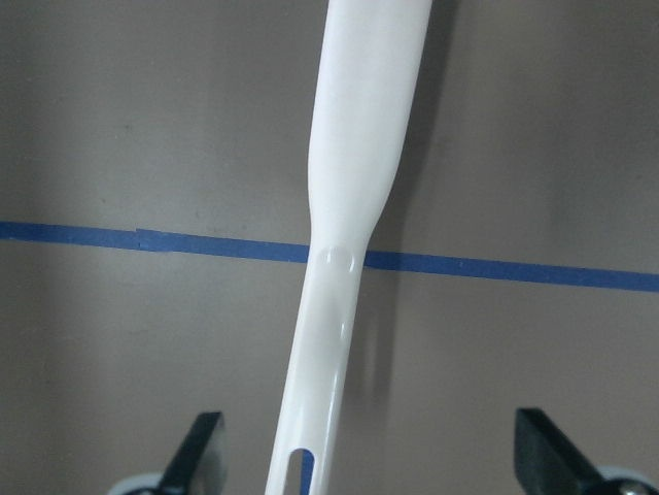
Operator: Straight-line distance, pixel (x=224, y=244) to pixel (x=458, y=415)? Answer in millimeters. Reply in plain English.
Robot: The actual distance between pixel (x=224, y=244) and pixel (x=458, y=415) is close to 162 mm.
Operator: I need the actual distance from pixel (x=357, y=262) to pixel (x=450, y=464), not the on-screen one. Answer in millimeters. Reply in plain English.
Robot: The distance separating pixel (x=357, y=262) and pixel (x=450, y=464) is roughly 156 mm.
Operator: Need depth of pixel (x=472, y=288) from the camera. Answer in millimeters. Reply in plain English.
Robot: Relative to the camera, pixel (x=472, y=288) sits at a depth of 258 mm.
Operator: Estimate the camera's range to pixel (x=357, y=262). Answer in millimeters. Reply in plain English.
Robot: The distance between the lens and pixel (x=357, y=262) is 198 mm.
